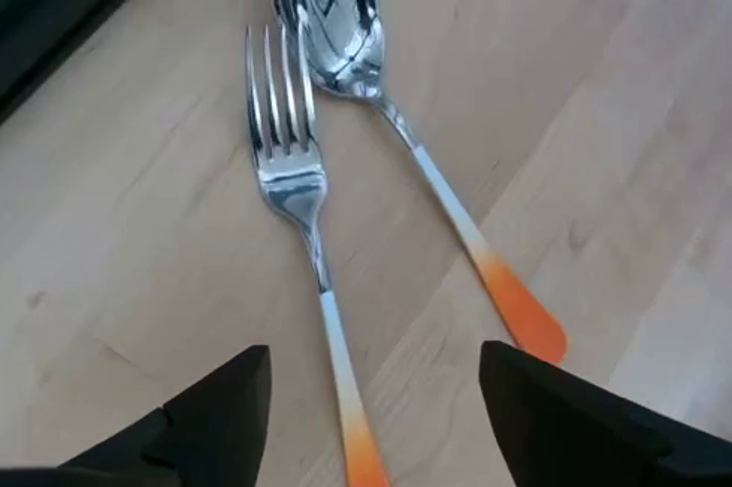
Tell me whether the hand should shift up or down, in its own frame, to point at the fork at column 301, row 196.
Move the gripper up.
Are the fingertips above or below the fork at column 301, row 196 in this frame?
The fingertips appear below the fork at column 301, row 196 in the frame.
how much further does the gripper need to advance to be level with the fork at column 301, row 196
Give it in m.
Approximately 0.078 meters.
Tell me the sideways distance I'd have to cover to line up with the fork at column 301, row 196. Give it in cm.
It's 2.0 centimeters to the left.
